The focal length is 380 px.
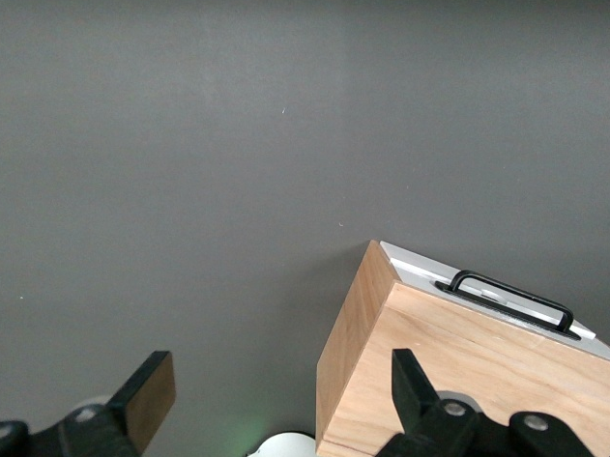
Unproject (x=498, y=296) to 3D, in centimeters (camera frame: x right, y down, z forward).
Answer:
(28.1, 9.8, 53.7)

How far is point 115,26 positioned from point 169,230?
12.94 inches

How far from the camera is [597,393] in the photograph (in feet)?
1.456

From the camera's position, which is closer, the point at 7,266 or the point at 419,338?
the point at 419,338

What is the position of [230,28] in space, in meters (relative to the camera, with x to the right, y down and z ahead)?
(-0.114, -0.307, 0.576)

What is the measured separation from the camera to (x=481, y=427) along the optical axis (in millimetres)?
102

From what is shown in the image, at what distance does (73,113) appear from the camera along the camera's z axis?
2.002 ft

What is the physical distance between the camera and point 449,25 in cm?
56.3

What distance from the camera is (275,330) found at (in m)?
0.676

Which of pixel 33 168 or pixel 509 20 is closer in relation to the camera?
pixel 509 20

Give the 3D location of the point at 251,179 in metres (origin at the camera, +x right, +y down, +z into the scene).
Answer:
(-0.088, -0.081, 0.622)

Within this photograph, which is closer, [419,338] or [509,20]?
[419,338]

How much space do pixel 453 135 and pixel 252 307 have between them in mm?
446

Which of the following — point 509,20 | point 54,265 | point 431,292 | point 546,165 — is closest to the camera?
point 431,292

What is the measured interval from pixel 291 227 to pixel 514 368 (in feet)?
1.234

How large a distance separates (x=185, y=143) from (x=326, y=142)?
23.0 centimetres

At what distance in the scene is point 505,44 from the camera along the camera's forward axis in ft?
1.855

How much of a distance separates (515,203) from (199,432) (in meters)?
0.719

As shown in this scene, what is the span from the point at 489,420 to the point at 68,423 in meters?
0.119

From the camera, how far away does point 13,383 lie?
2.357 feet

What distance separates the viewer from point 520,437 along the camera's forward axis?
92 mm

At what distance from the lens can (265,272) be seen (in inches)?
25.76

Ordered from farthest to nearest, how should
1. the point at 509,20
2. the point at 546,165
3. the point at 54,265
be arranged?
the point at 54,265
the point at 546,165
the point at 509,20
